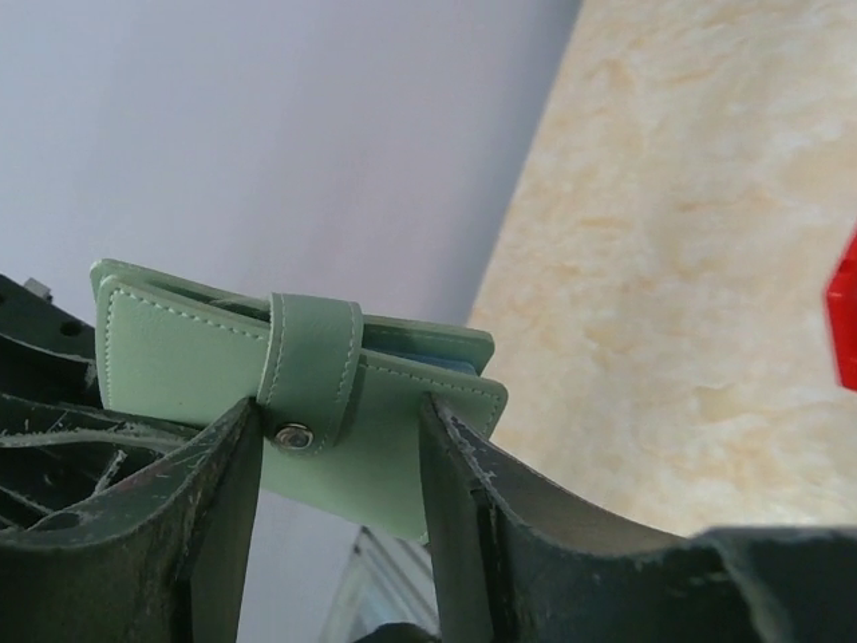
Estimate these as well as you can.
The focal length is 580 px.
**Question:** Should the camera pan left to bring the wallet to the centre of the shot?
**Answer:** yes

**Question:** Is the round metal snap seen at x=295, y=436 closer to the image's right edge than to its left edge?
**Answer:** no

